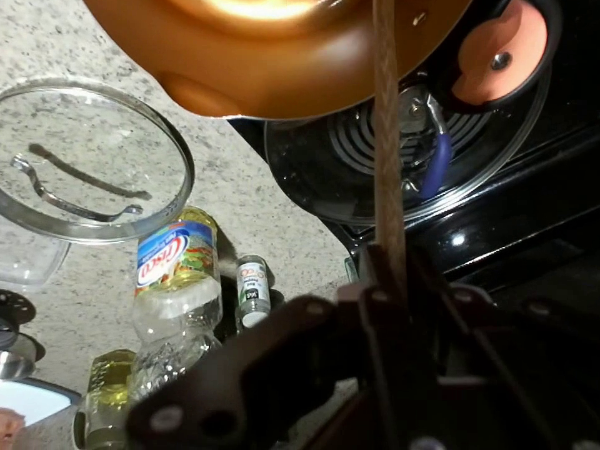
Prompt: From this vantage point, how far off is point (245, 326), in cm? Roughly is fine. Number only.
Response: 66

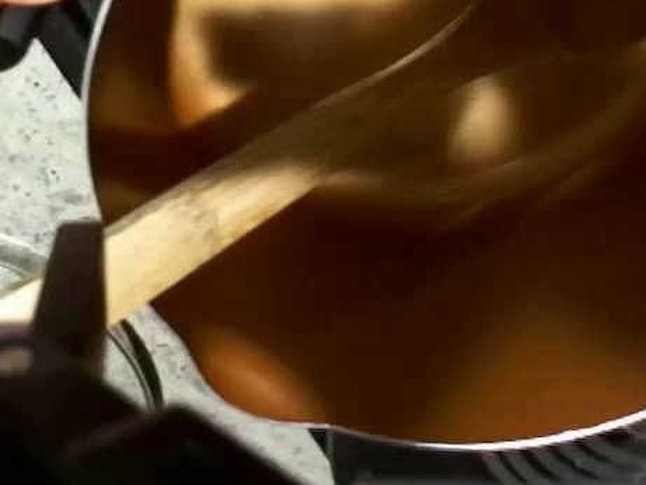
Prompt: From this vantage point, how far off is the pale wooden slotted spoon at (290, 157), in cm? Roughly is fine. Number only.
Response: 31

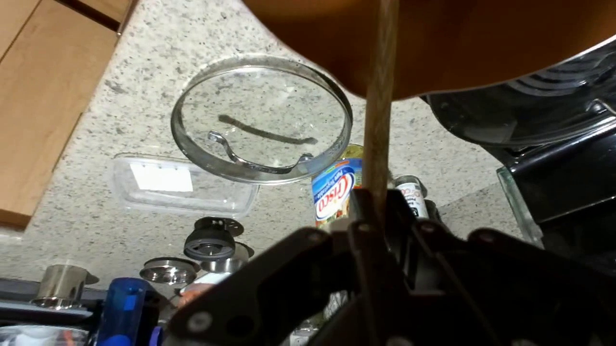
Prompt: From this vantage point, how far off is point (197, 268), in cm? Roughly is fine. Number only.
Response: 90

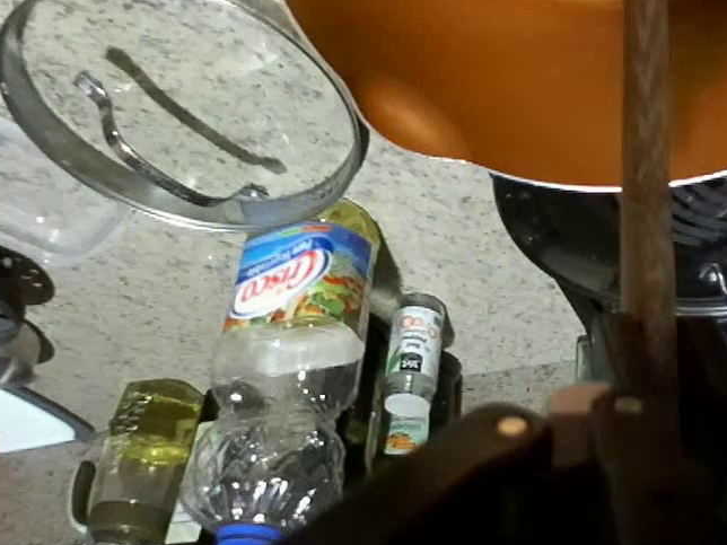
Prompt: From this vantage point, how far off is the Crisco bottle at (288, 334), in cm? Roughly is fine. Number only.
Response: 60

